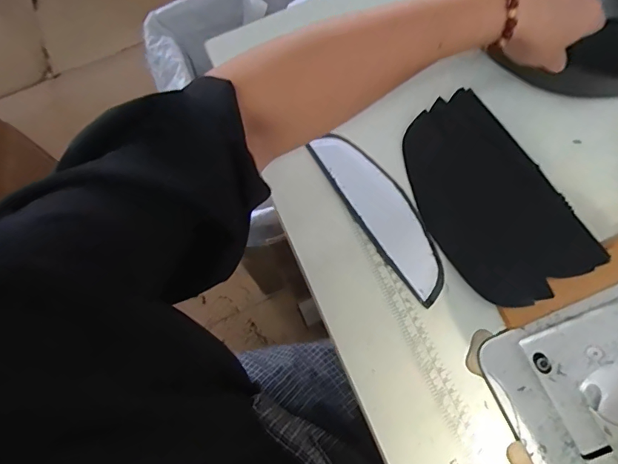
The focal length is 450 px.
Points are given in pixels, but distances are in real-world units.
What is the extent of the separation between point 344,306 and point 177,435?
0.211m

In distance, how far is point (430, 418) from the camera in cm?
40.1

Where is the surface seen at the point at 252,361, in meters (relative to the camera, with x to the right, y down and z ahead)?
(-0.074, 0.169, 0.588)

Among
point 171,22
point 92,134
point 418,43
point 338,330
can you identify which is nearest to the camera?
point 92,134

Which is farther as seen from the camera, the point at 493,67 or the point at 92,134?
the point at 493,67

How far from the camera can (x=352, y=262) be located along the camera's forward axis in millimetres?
445

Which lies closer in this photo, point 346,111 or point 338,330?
point 346,111

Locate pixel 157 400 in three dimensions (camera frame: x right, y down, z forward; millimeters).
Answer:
(-84, 94, 250)

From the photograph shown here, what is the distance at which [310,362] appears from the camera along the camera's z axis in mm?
592

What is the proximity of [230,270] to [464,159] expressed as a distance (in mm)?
266

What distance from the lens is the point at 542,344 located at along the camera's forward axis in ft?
1.309

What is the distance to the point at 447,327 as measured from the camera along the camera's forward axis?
0.422 m

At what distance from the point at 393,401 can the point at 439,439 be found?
50 millimetres

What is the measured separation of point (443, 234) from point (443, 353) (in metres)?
0.114

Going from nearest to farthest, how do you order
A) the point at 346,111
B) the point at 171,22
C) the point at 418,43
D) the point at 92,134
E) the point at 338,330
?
the point at 92,134 < the point at 418,43 < the point at 346,111 < the point at 338,330 < the point at 171,22

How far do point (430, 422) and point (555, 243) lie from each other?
7.85 inches

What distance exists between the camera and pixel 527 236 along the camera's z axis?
421 millimetres

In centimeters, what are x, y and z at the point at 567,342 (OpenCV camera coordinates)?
(22.6, 9.7, 39.3)

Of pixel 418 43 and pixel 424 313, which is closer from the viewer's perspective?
pixel 418 43

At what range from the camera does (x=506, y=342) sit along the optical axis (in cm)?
41.0

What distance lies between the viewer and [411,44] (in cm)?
33.0

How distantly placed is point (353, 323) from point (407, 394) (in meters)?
0.079

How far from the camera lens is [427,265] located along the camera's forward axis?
1.436 ft
